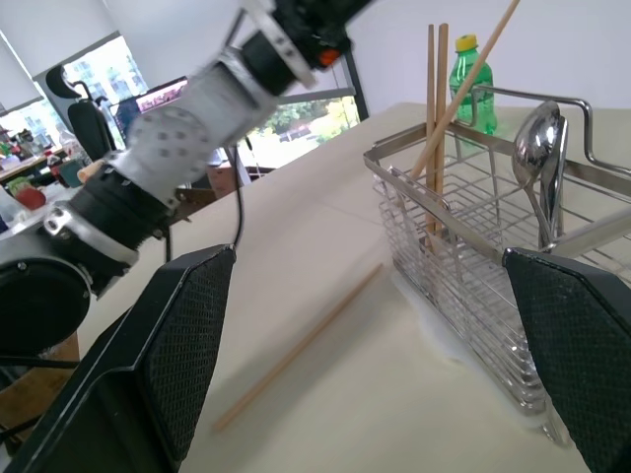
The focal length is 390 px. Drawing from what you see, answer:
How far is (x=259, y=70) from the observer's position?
0.875ft

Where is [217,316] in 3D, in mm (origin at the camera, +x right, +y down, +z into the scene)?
(-21, 18, 86)

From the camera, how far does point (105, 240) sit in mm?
259

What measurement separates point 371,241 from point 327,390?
0.208 metres

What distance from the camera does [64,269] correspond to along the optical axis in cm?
23.8

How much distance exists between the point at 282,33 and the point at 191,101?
0.077 metres

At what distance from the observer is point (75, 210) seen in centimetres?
25.6

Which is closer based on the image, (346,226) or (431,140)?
(431,140)

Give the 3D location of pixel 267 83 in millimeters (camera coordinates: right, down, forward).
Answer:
(-31, -107, 272)

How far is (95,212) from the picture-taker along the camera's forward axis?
256mm

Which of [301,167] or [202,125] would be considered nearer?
[202,125]

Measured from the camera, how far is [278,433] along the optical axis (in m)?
0.297

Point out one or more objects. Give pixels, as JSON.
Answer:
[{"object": "green bottle", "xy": [466, 68]}]

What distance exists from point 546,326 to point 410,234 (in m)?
0.238

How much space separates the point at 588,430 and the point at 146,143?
0.271m

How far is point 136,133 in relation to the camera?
0.266 m

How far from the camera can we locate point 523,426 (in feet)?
0.807
